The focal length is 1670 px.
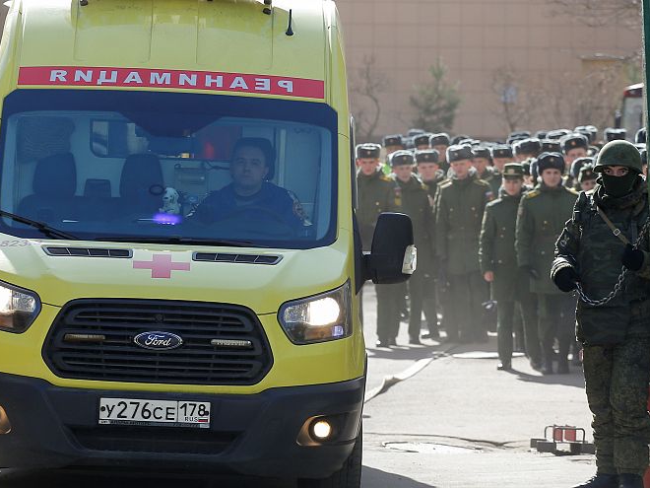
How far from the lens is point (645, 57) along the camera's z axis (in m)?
7.99

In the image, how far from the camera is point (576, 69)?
247 feet

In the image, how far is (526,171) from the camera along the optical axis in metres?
17.7

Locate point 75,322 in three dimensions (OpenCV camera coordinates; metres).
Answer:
(-1.09, 0.34, 7.25)

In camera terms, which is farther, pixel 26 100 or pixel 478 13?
pixel 478 13

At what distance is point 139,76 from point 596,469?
3225mm

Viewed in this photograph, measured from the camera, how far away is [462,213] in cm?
1818

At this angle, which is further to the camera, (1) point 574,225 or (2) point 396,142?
(2) point 396,142

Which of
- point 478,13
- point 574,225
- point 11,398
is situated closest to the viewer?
point 11,398

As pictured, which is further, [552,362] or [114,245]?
[552,362]

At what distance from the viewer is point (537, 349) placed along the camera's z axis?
15633mm

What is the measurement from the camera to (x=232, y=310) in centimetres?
731

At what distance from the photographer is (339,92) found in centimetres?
827

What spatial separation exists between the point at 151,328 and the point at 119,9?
73.9 inches

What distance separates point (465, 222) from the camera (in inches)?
713

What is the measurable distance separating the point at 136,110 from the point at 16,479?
214cm

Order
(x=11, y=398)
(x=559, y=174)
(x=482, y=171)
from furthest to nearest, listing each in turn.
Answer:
1. (x=482, y=171)
2. (x=559, y=174)
3. (x=11, y=398)

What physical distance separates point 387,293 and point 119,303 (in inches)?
425

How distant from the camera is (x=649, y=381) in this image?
824 cm

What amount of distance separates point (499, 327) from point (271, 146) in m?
8.12

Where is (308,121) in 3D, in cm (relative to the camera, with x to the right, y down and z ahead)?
(-8, -59, 810)

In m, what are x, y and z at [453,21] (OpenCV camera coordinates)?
(5.95, -10.31, 77.23)

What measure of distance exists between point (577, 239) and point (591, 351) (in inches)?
23.0
